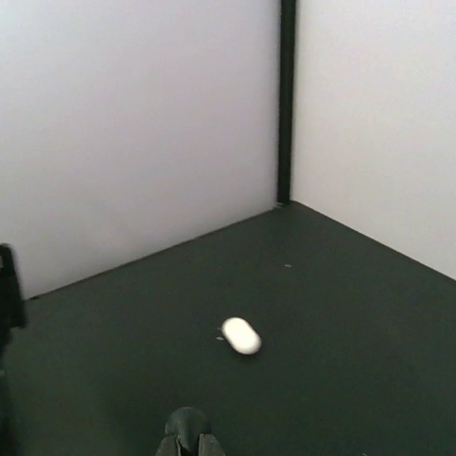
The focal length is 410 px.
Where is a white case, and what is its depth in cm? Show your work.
Position in the image: (241, 335)
Edges: (226, 319), (255, 352)
Apparent size = sqrt((255 - 226)^2 + (352 - 319)^2) = 44 px
True size ≈ 6.8 cm
Distance = focal length * true size / apparent size = 410 * 6.8 / 44 = 63.4 cm
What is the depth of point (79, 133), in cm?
73.9
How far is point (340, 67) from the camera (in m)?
0.787
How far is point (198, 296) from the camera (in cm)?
72.3
